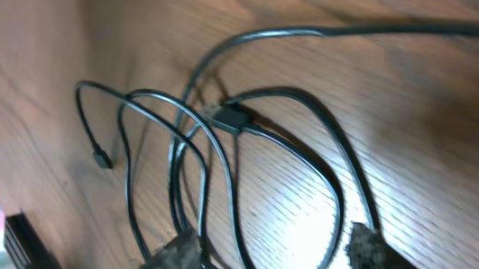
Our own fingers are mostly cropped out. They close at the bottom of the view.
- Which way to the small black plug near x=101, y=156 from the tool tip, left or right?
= left
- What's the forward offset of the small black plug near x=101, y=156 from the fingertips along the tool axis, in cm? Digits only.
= 16.4
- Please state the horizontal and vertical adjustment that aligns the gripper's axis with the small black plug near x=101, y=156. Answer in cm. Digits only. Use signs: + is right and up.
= -15.0, -4.3
